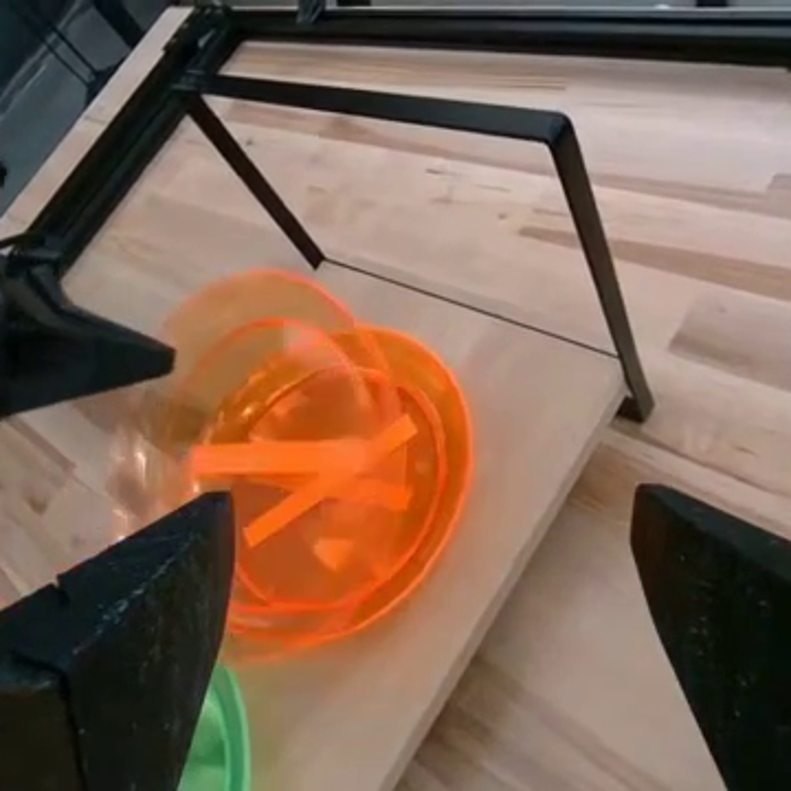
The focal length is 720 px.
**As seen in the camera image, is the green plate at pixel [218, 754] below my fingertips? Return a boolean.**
True

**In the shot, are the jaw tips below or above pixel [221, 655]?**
Above

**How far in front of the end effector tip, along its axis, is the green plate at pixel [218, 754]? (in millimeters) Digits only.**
138

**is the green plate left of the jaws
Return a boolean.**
True

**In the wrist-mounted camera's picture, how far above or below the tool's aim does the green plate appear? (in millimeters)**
down: 197

